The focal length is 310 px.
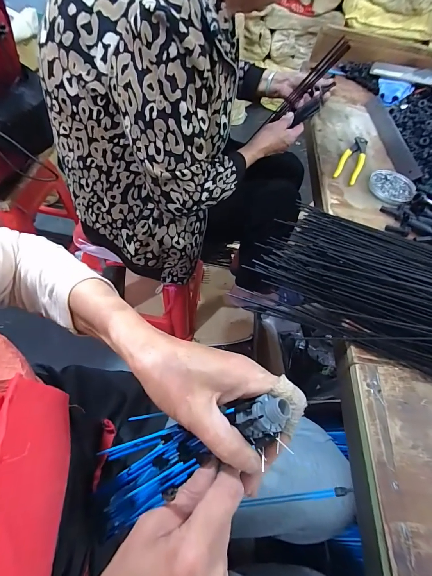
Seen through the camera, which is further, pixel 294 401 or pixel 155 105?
pixel 155 105

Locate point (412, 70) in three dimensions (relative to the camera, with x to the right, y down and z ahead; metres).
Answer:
(0.526, -0.581, 0.821)

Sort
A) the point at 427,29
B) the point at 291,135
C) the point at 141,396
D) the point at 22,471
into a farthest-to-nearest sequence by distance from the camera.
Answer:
the point at 427,29
the point at 291,135
the point at 141,396
the point at 22,471

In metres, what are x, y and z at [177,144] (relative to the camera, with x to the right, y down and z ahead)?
(-0.061, -0.228, 0.488)

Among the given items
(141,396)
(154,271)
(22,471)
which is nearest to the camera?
(22,471)

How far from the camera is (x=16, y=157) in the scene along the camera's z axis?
27.55 inches

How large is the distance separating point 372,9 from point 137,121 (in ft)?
5.539

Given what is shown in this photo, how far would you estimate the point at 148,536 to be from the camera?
0.650 feet

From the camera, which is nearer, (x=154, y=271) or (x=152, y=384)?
(x=152, y=384)

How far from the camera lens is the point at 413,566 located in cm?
28.8

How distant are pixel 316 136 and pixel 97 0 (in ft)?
1.550

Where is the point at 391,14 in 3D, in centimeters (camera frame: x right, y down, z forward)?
(81.7, -127.1, 142.6)

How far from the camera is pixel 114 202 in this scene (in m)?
0.635

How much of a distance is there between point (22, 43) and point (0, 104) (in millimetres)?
633

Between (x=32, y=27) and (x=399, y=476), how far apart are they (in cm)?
155.6

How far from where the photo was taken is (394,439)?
35.0 cm

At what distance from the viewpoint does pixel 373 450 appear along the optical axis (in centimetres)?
34.2

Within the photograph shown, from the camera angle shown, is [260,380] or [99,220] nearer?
[260,380]

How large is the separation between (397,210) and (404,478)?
42.8 cm

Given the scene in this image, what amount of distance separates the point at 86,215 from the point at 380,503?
70.3cm

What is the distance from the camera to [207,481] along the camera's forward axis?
218mm

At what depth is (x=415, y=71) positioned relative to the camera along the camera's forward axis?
2.685ft

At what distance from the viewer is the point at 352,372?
0.397 meters
